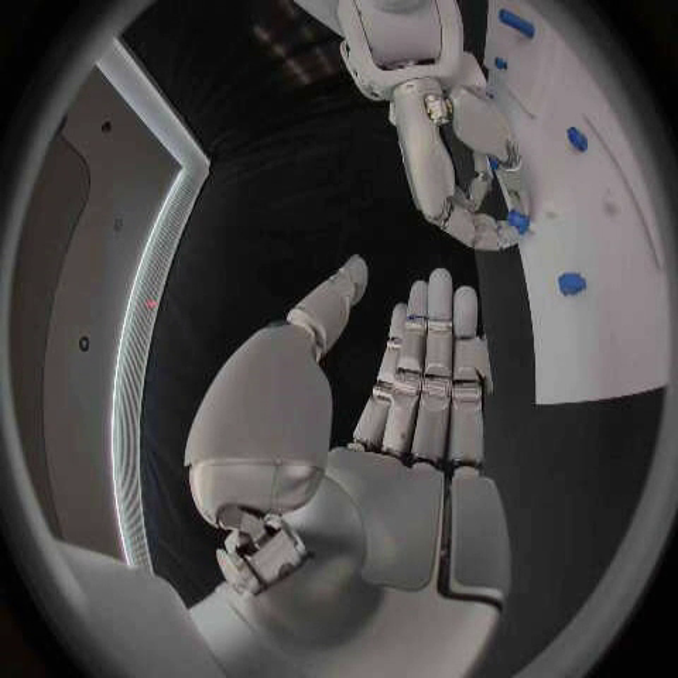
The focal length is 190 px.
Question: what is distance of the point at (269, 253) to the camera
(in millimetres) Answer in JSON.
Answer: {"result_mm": 776}

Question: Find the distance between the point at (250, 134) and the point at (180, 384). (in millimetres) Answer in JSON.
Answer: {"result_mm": 1378}

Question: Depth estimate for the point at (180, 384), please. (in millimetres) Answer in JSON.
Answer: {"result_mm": 760}

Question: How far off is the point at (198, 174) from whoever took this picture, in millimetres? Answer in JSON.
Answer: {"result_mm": 1050}

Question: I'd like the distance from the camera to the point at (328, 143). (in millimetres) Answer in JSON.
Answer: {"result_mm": 847}

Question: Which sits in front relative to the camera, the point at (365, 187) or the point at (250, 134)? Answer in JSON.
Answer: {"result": "point at (365, 187)"}

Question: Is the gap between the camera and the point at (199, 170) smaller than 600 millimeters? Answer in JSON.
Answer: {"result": false}

